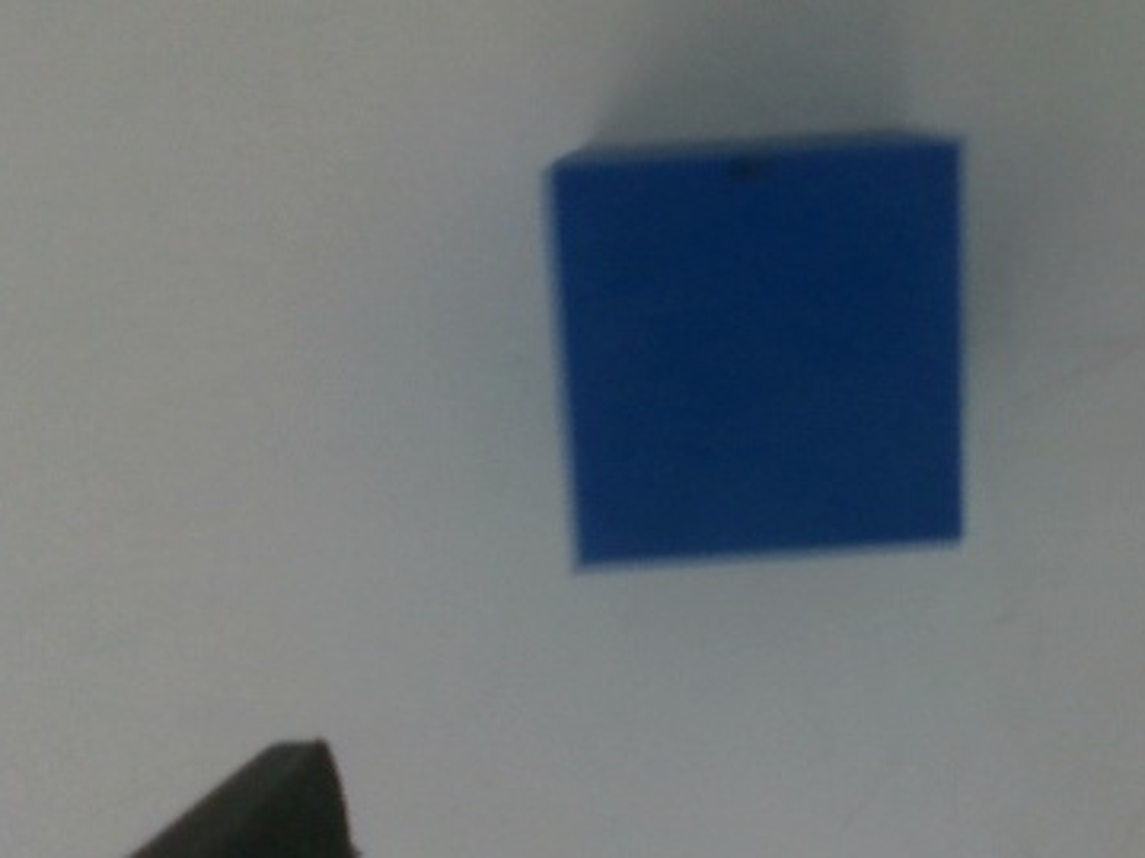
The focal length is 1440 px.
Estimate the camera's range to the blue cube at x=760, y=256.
Roughly 17.3 cm.
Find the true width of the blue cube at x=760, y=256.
Approximately 4.8 cm.
